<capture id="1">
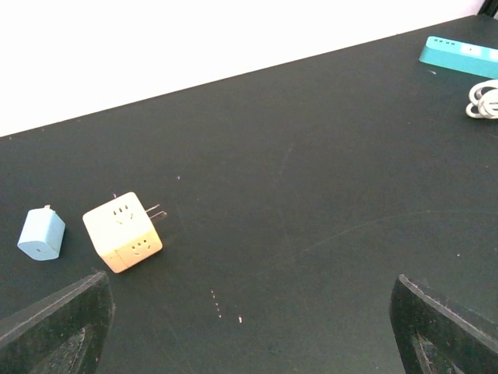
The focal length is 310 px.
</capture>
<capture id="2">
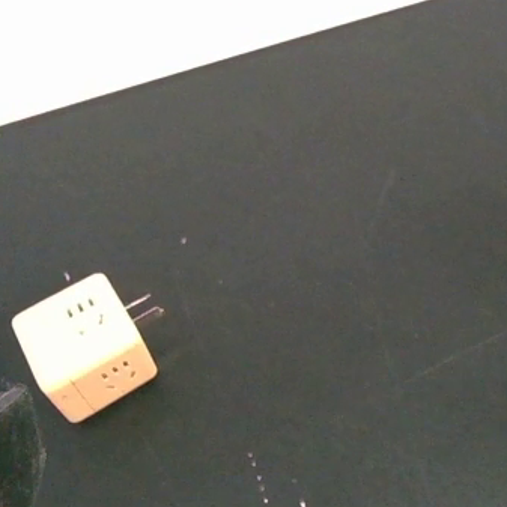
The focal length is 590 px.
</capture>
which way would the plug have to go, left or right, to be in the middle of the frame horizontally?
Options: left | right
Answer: right
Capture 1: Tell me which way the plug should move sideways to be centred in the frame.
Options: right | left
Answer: right
